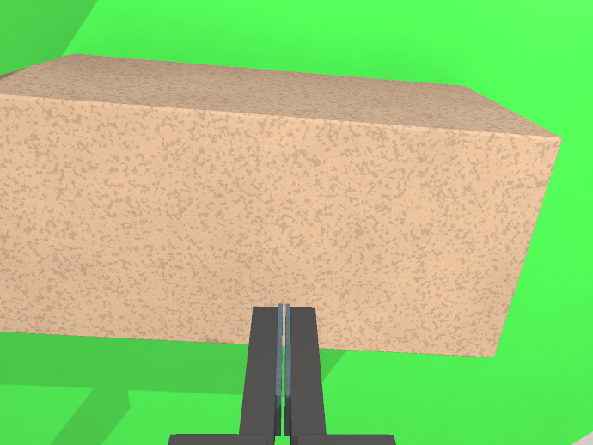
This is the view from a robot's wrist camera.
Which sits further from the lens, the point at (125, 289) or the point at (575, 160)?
point at (575, 160)

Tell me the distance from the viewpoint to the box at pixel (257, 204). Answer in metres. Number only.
0.147

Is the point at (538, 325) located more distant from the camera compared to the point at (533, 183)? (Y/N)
Y

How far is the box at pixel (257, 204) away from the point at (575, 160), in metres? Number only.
0.169

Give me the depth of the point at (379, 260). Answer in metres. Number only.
0.155

